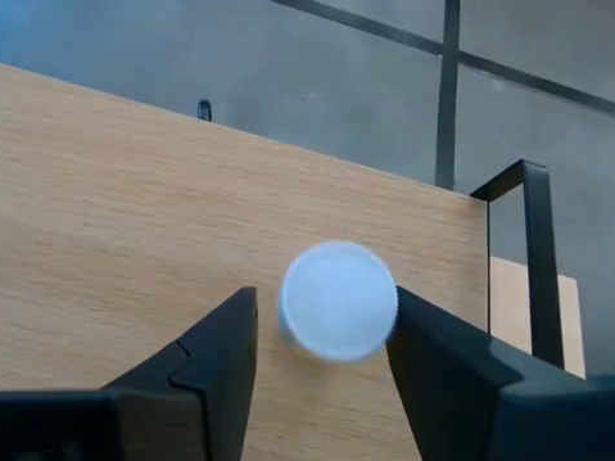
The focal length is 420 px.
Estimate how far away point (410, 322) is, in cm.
8.6
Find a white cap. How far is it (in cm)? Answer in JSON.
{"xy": [337, 295], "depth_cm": 8.5}
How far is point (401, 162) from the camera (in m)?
1.451
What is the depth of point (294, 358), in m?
0.146
